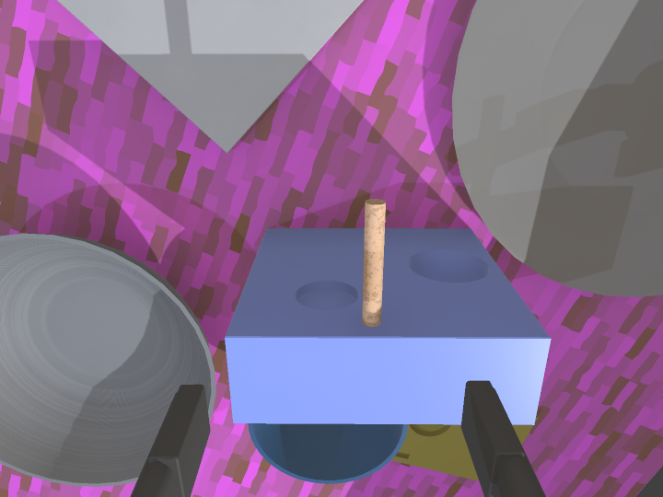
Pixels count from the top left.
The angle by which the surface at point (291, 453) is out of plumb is 8°.
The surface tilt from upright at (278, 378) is 90°.
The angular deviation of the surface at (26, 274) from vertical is 52°.
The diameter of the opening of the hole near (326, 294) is 3.1 centimetres.
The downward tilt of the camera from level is 68°.
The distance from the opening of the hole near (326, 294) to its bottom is 0.5 centimetres.
